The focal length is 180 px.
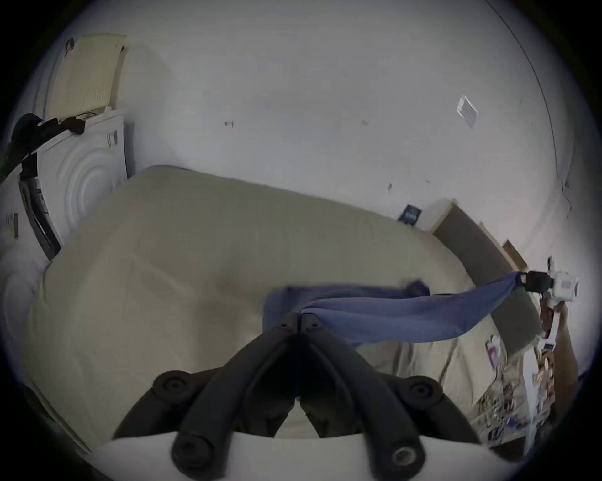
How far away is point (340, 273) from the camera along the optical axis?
52.9 centimetres

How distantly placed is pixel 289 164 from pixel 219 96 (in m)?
0.506

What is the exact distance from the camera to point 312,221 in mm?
720

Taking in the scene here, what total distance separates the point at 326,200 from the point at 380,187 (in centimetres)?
36.9

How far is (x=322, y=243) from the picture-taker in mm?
624

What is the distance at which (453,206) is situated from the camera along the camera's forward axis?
1007mm

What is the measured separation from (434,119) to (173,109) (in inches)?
56.42

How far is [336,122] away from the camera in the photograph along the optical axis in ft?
2.413

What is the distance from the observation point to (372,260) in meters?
0.638

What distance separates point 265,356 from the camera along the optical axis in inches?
2.65

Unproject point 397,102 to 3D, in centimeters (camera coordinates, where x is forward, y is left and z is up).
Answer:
(64.7, -49.8, 72.5)

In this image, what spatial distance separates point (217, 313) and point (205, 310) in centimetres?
2.5

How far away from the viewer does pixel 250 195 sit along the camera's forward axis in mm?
742

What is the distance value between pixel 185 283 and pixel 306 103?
0.858 meters

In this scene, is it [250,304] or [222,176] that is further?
[222,176]

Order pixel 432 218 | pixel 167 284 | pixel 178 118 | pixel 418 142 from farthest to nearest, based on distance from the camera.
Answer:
pixel 432 218
pixel 418 142
pixel 178 118
pixel 167 284

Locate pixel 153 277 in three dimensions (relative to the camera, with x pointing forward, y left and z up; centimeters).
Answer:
(31.8, 34.6, -8.4)

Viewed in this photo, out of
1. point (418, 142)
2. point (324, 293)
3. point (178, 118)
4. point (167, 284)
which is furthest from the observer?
point (418, 142)

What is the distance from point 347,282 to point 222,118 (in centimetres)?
90.2

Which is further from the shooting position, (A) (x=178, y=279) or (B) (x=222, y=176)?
(B) (x=222, y=176)

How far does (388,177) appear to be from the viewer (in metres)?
0.949

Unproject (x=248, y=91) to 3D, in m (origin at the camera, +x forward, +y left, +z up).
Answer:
(0.605, 0.242, 0.690)

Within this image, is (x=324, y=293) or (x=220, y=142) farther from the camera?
(x=220, y=142)
